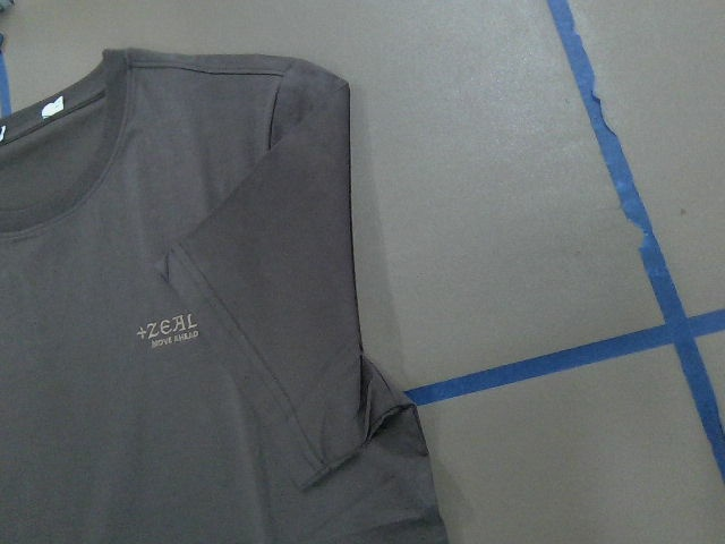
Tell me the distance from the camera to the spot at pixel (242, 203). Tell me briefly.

34.2 cm from the camera.

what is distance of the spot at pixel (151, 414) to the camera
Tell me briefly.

Depth: 34.0 cm.

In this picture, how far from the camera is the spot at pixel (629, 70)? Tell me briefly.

28.7 cm, roughly.

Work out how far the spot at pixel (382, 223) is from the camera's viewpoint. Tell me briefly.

Looks like 31.6 cm.

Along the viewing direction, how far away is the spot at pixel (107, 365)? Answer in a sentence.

It's roughly 35.5 cm from the lens.

